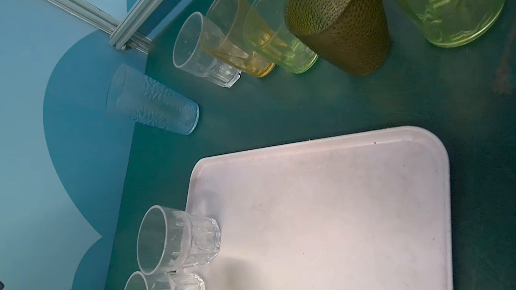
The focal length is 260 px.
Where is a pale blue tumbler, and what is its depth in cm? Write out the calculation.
Pixel: (140, 98)
Endpoints: (143, 123), (163, 84)
Apparent size = sqrt((163 - 143)**2 + (123 - 84)**2) = 44 px
True size ~ 7.3 cm
Distance from the camera = focal length * true size / apparent size = 260 * 7.3 / 44 = 43.1 cm
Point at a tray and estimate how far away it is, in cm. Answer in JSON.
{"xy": [331, 213], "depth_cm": 26.9}
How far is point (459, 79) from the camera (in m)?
0.22
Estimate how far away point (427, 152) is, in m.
0.22
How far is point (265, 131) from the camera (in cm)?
36.5
